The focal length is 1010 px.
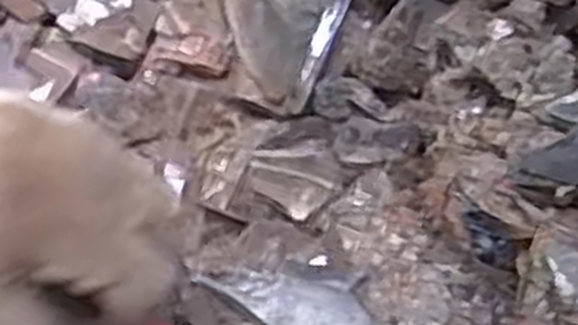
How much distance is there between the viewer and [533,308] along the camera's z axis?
494 mm

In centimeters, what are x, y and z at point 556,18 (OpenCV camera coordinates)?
(14.6, -7.9, 54.4)

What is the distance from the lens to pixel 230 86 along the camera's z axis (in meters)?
0.655

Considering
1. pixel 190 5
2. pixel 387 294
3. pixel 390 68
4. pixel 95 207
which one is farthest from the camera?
pixel 190 5

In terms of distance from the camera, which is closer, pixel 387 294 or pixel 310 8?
pixel 387 294

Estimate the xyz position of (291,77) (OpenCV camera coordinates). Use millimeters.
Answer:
(2, -52, 628)

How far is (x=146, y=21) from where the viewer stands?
0.680m

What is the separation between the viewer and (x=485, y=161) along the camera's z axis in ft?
1.714

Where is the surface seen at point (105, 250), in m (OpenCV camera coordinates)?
(-0.069, 0.033, 0.389)

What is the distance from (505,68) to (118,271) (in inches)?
9.98

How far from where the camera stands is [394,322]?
21.55 inches

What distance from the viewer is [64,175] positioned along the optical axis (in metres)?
0.388

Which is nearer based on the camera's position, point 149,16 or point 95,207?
point 95,207

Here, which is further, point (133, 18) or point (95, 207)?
point (133, 18)

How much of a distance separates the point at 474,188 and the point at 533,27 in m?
0.097

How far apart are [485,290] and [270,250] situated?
13.1cm

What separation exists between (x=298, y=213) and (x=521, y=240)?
149 mm

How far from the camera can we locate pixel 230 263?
582mm

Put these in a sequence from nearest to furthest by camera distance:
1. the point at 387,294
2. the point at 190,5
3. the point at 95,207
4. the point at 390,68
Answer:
the point at 95,207
the point at 387,294
the point at 390,68
the point at 190,5

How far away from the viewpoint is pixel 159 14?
68.1 cm

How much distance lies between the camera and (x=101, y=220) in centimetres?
38.6

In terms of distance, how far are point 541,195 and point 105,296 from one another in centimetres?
22.5

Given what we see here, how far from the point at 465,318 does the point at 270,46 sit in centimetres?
21.2
